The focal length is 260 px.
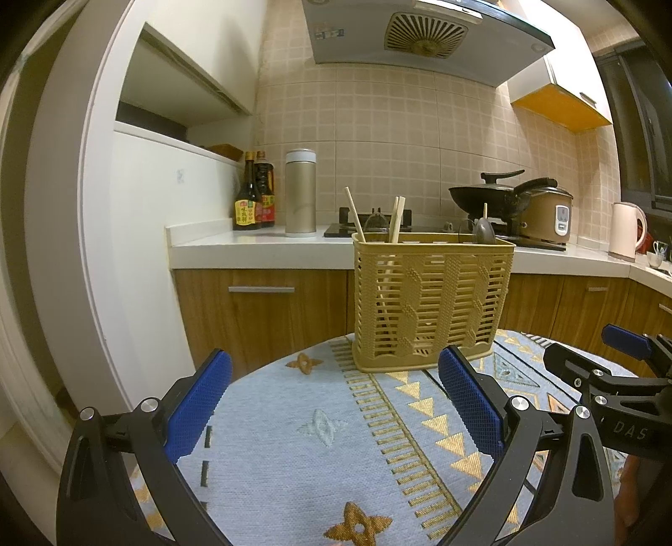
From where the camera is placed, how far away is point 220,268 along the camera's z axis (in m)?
0.51

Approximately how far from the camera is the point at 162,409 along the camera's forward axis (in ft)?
0.20

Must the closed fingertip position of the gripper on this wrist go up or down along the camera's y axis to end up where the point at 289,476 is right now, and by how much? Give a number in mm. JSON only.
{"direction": "down", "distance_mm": 115}

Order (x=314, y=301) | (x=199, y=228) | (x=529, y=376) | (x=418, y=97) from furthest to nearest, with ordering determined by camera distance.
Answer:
1. (x=418, y=97)
2. (x=199, y=228)
3. (x=314, y=301)
4. (x=529, y=376)

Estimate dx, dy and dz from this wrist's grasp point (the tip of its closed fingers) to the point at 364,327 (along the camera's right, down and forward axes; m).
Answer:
(0.030, 0.016, 0.139)

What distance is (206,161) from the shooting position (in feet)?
2.07

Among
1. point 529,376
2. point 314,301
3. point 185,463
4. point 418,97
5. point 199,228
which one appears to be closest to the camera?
point 185,463

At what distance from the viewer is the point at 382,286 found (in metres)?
0.25

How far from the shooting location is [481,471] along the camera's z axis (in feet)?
0.45

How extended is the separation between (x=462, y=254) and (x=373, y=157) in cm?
89.5

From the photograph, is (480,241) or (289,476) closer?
(289,476)

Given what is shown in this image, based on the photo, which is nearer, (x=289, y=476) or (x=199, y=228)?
(x=289, y=476)

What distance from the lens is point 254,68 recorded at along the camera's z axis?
82.4 centimetres

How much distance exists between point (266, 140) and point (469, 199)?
847 mm

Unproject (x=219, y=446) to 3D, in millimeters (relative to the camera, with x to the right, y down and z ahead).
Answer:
(-101, 145, 173)

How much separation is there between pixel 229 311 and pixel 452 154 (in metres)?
1.07

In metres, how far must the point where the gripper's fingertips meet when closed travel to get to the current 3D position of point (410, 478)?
0.13

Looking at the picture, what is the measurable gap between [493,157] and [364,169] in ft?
2.09

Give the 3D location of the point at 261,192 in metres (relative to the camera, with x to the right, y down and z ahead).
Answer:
(-0.267, -0.308, 0.858)

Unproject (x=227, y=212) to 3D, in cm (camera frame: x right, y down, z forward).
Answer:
(-37.2, -22.8, 80.7)

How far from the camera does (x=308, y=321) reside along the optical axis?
21.26 inches

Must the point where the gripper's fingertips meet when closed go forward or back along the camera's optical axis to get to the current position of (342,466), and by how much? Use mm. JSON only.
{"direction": "forward", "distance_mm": 33}

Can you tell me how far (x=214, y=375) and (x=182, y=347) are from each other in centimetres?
57.6

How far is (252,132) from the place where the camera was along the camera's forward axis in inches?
37.64

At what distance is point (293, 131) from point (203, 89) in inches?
17.66

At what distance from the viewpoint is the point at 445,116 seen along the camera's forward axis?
92.0 centimetres

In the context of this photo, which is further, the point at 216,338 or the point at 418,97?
the point at 418,97
